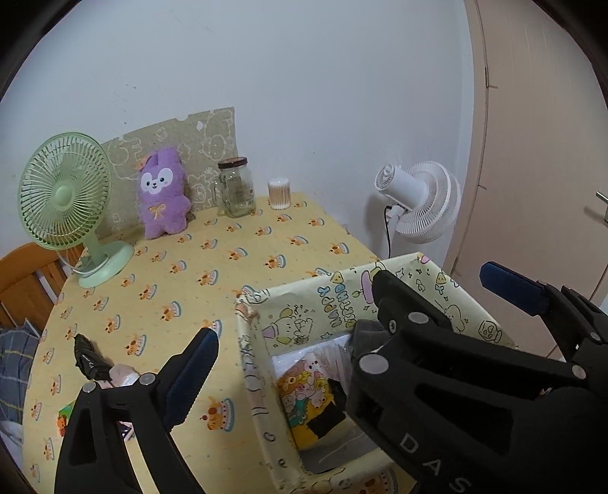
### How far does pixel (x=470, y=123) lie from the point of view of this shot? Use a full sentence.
The distance between the lens and pixel (x=470, y=123) is 74.2 centimeters.

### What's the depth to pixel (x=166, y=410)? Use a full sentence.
Relative to the camera, pixel (x=166, y=410) sits at a depth of 6.1 centimeters.

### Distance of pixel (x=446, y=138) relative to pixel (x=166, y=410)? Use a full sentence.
Pixel (x=446, y=138) lies at a distance from pixel (x=166, y=410) of about 117.9 centimeters.

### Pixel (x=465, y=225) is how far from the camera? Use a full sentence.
Seen from the camera, pixel (x=465, y=225) lies at a depth of 101.0 centimeters.

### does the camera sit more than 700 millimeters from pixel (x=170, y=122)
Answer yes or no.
No

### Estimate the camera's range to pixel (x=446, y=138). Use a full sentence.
Pixel (x=446, y=138) is at a depth of 79.9 centimeters.

